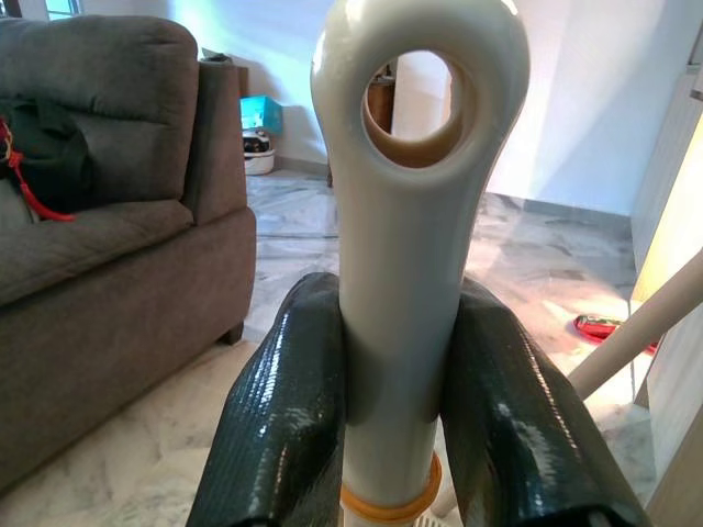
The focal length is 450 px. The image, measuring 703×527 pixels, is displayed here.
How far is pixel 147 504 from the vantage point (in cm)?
91.9

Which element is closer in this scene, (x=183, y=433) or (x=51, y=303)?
(x=51, y=303)

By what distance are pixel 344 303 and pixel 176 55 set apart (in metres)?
1.05

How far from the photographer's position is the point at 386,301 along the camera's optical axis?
6.9 cm

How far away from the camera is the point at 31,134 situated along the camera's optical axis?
0.90m

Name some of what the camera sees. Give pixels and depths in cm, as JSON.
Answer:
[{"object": "broom handle", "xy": [406, 276], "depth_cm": 6.7}]

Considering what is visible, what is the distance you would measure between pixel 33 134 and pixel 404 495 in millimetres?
1093

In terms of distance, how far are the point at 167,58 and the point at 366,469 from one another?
3.413 feet

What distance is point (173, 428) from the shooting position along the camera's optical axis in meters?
1.10

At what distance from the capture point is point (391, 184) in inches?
2.41

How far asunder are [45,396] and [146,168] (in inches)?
19.92

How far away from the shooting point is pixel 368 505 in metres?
0.11

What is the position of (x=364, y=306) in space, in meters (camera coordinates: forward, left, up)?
(0.071, -0.002, -0.008)

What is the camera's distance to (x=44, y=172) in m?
0.87

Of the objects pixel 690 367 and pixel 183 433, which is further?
pixel 183 433

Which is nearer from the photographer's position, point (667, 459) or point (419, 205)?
point (419, 205)

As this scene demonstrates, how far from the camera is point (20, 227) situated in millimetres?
858

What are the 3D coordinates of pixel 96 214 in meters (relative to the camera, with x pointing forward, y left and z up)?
(0.913, 0.537, 0.086)
